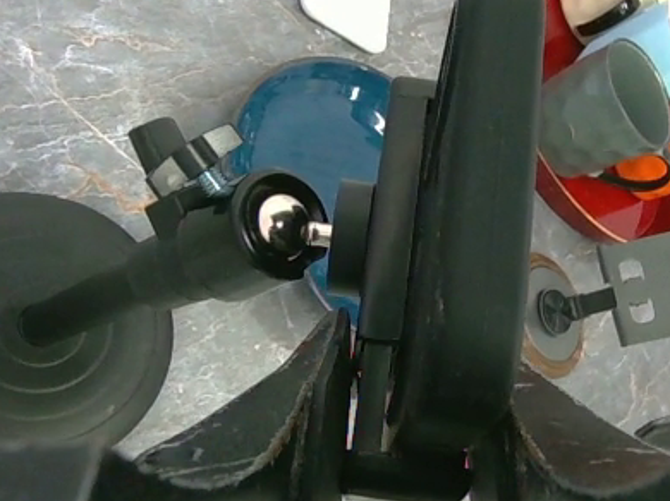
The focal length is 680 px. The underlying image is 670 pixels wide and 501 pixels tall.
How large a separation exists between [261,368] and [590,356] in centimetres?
29.2

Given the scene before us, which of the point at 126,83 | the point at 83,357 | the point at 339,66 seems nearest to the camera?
the point at 83,357

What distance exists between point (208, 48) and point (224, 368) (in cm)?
17.1

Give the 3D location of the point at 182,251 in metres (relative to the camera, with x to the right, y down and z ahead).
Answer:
(-0.036, 0.000, 0.168)

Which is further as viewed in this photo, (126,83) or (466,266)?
(126,83)

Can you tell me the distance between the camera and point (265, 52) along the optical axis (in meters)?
0.395

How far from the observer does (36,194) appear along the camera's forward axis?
0.290 meters

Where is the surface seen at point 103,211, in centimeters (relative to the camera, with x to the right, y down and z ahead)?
(-10.2, -1.7, 31.5)

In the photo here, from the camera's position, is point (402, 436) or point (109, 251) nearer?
point (402, 436)

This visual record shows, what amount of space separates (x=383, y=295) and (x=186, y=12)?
297 mm

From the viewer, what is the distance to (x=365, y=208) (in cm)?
13.5

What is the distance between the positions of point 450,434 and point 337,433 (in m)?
0.023

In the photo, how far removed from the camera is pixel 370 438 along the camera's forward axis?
0.117 metres

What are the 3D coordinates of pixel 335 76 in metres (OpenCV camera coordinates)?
(0.001, -0.099, 0.382)

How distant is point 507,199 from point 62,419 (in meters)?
0.235

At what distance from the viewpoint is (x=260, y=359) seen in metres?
0.342

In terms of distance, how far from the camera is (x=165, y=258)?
17.5 centimetres

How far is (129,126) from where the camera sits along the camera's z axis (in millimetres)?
333

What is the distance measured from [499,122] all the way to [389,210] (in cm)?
3.7

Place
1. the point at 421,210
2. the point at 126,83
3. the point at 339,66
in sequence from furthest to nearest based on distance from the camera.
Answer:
the point at 339,66 → the point at 126,83 → the point at 421,210

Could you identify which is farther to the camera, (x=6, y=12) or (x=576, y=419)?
(x=6, y=12)

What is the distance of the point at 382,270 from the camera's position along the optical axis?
0.400 feet

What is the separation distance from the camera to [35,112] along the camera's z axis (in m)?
0.309
